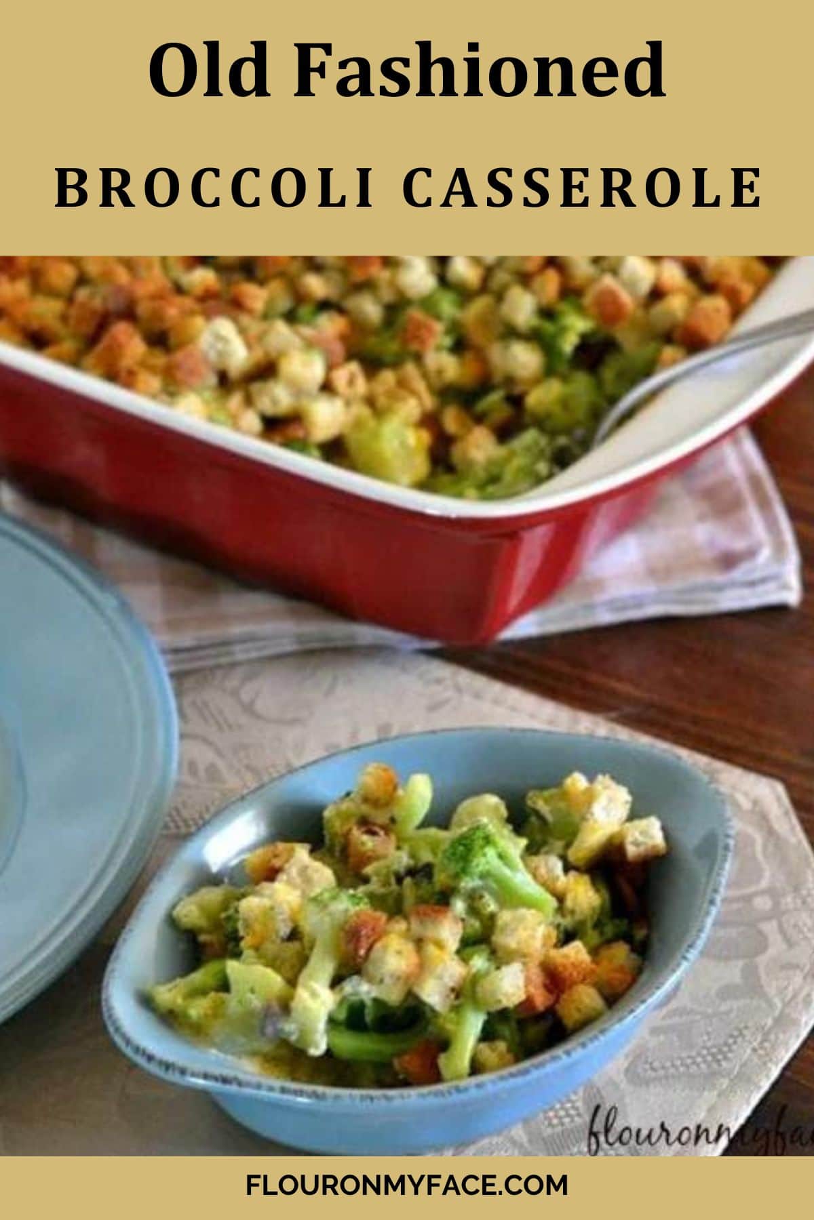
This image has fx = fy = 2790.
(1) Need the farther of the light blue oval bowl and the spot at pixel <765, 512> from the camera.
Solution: the spot at pixel <765, 512>
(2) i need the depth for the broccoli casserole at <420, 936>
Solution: 718 millimetres
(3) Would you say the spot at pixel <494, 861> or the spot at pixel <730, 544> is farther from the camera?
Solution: the spot at pixel <730, 544>
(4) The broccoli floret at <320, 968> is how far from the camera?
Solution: 715 millimetres
